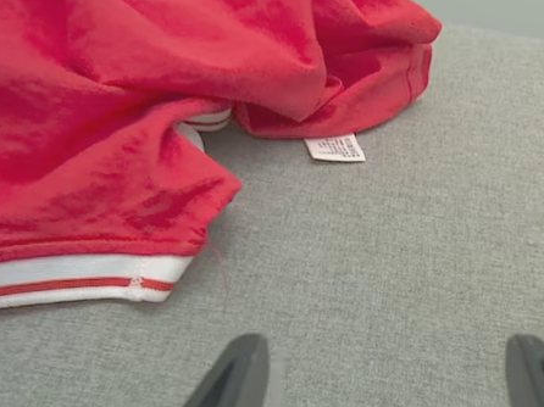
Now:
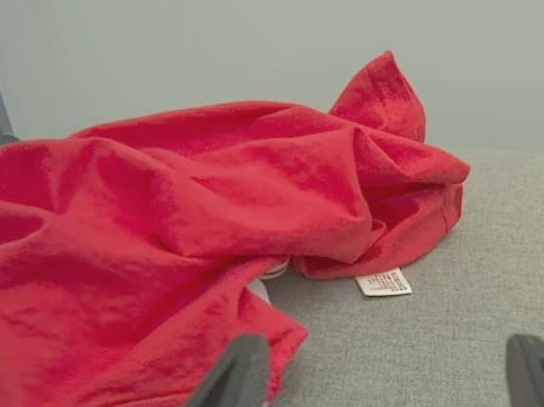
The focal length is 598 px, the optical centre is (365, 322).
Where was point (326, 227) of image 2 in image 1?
[271, 70]
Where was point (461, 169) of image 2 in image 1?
[432, 27]
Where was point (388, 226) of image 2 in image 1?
[344, 83]
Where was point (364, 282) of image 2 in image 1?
[313, 144]
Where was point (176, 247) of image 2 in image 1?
[91, 72]
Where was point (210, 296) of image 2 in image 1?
[129, 132]
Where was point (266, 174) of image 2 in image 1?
[207, 5]
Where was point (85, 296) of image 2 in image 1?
out of view
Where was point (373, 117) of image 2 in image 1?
out of view
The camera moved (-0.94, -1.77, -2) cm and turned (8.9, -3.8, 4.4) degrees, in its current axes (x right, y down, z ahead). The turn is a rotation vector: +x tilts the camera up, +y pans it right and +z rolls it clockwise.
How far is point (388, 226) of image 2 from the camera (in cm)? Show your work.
In image 1: (344, 83)
Lens distortion: small
With the camera's turn undone = (344, 83) rotated by (-8.9, 3.8, -4.4) degrees = (370, 186)
Parallax in y = 186 - 226 = -40 px
Pixels from centre = 186 - 322 = -136 px
Depth = (focal length * move down - pixels from centre * move ahead) / parallax = (598 * (-1.77) - (-136) * (-2)) / (-40) = (-1058.46 - 272) / (-40) = -1330.46 / (-40) = 33.3 cm
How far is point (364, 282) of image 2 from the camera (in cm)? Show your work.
In image 1: (313, 144)
Lens distortion: small
With the camera's turn undone = (313, 144) rotated by (-8.9, 3.8, -4.4) degrees = (344, 245)
Parallax in y = 245 - 282 = -37 px
Pixels from centre = 245 - 322 = -77 px
Depth = (focal length * move down - pixels from centre * move ahead) / parallax = (598 * (-1.77) - (-77) * (-2)) / (-37) = (-1058.46 - 154) / (-37) = -1212.46 / (-37) = 32.8 cm
